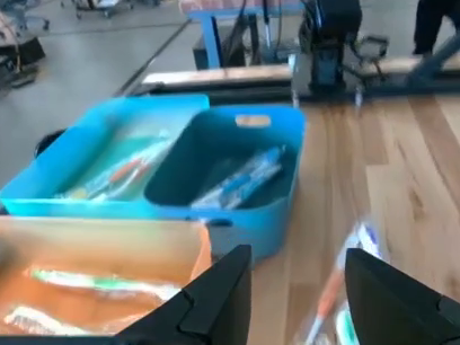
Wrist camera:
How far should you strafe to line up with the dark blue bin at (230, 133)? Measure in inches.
Left 2.4in.
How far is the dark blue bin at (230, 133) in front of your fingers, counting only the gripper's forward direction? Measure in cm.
40.3cm.
